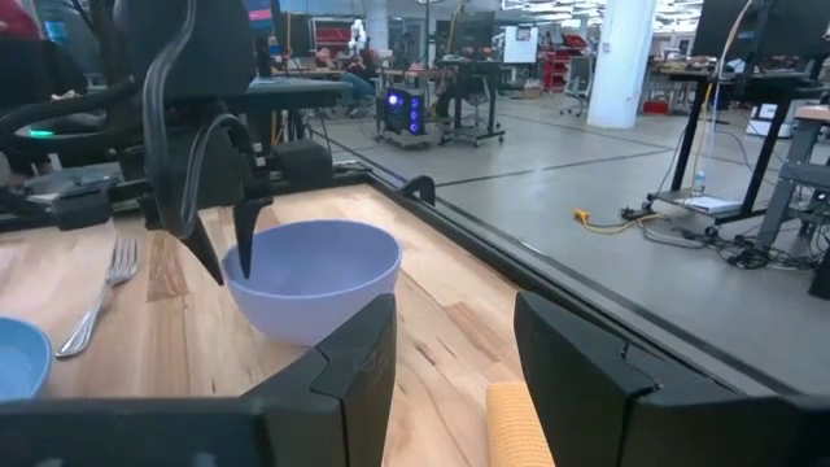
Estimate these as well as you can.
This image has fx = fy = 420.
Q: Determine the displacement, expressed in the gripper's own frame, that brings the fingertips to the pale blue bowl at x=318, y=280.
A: left by 4.3 in, down by 5.2 in and forward by 11.1 in
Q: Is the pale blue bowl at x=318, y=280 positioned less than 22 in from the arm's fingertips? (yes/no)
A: yes
